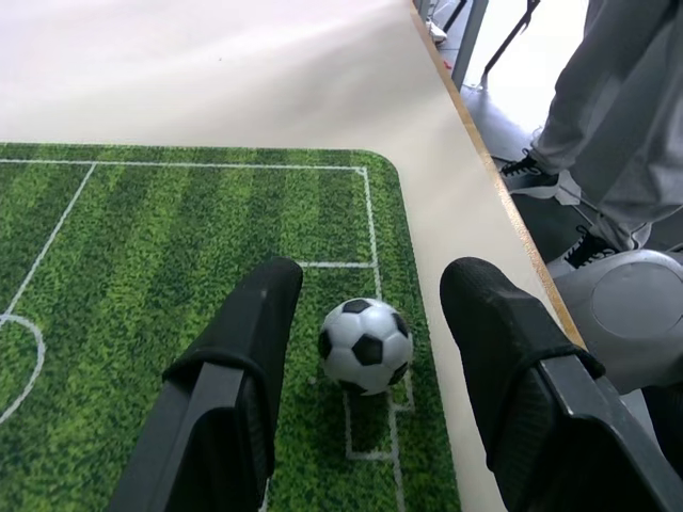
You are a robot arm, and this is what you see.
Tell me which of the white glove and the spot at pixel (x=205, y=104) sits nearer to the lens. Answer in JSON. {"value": null}
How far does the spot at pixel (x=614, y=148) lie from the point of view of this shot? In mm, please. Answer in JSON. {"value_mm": 895}
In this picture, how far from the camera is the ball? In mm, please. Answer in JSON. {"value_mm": 92}
